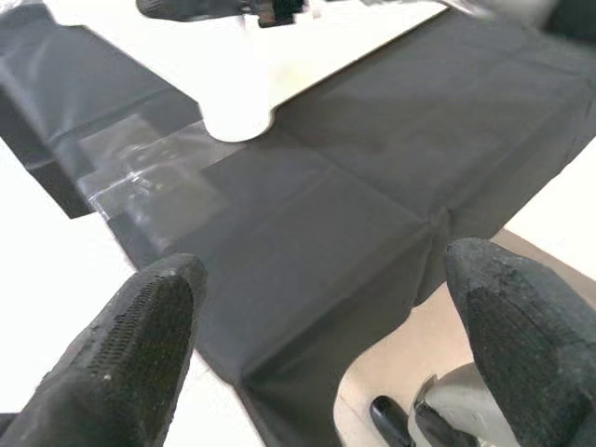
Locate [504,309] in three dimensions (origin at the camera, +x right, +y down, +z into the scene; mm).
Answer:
(39, 17, 74)

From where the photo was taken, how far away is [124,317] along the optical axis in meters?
0.069

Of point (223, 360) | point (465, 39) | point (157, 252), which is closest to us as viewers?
point (223, 360)

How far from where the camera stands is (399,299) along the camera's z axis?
299 millimetres

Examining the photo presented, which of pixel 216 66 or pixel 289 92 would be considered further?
pixel 289 92

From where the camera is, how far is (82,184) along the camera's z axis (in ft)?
1.050

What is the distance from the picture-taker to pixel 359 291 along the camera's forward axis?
25.4cm

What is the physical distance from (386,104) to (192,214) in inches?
8.13

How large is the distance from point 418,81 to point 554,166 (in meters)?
0.169

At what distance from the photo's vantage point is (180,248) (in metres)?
0.274

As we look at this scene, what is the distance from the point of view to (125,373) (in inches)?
2.42

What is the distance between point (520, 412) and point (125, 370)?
70 millimetres

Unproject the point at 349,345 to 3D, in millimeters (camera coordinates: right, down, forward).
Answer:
(34, 89, 275)

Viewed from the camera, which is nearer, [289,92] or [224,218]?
[224,218]

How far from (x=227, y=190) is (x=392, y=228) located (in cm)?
13.1

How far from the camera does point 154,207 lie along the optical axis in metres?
0.298

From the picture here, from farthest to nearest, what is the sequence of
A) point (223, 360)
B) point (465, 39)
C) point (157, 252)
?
1. point (465, 39)
2. point (157, 252)
3. point (223, 360)

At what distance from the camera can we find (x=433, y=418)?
1.785 feet

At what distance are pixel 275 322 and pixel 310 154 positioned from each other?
15.1 centimetres

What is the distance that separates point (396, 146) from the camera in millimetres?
326

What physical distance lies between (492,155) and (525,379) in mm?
288

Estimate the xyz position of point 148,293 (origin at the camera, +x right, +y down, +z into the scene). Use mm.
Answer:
(-30, 14, 75)
